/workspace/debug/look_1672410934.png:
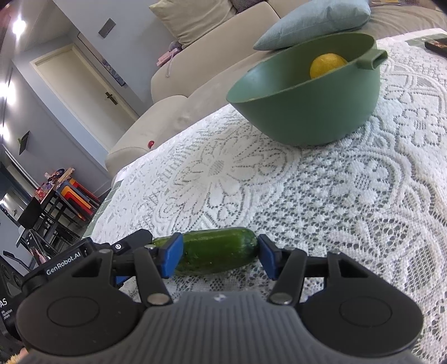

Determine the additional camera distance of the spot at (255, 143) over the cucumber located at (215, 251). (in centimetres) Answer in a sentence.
In this image, the spot at (255, 143) is behind the cucumber located at (215, 251) by roughly 16.5cm.
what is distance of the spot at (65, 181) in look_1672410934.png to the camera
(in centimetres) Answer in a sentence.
Seen from the camera, the spot at (65, 181) in look_1672410934.png lies at a depth of 212.4cm.
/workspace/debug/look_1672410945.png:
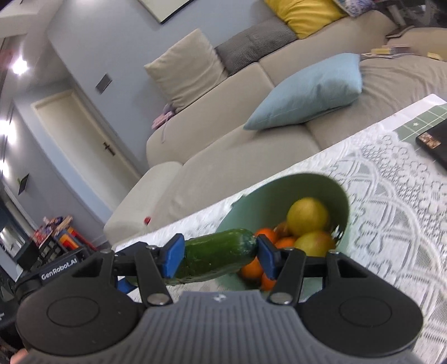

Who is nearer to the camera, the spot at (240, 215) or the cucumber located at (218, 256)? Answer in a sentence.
Of the two, the spot at (240, 215) and the cucumber located at (218, 256), the one nearest the camera is the cucumber located at (218, 256).
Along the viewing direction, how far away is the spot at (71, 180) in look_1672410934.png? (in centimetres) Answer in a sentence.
Along the camera's viewing axis, the spot at (71, 180) in look_1672410934.png is 224.6cm out.
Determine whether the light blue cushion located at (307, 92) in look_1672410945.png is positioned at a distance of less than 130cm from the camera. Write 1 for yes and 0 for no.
1
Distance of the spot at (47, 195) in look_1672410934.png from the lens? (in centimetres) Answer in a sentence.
From where the picture was taken, the spot at (47, 195) in look_1672410934.png is about 220.4cm away.
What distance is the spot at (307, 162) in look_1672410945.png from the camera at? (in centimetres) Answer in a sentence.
The z-distance from the camera to the spot at (307, 162) in look_1672410945.png is 45.9cm.
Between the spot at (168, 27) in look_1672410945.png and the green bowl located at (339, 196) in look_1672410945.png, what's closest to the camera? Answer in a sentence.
Between the spot at (168, 27) in look_1672410945.png and the green bowl located at (339, 196) in look_1672410945.png, the one closer to the camera is the green bowl located at (339, 196) in look_1672410945.png.
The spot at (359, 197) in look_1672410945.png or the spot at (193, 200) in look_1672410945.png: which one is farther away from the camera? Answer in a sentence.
When the spot at (359, 197) in look_1672410945.png and the spot at (193, 200) in look_1672410945.png are compared by camera distance, the farther is the spot at (193, 200) in look_1672410945.png.
